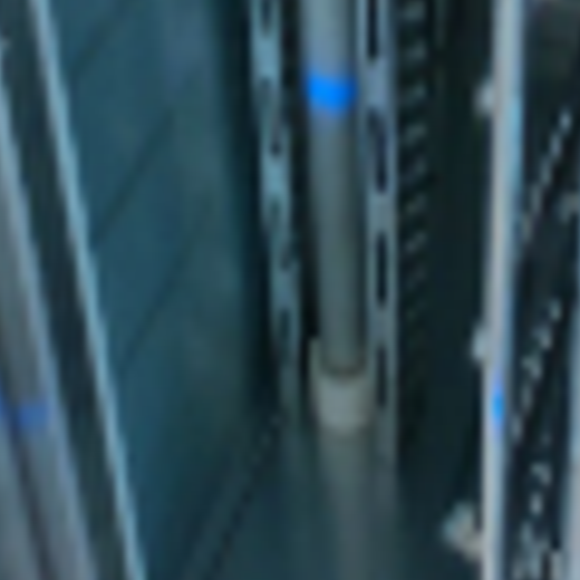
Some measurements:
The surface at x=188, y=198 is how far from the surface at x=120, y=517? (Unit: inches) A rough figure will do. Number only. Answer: 2
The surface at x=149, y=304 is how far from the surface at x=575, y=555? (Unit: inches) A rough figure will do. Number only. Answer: 4
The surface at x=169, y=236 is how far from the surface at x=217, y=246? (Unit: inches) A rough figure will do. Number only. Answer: 1
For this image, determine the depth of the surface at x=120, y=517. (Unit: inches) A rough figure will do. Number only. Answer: 8
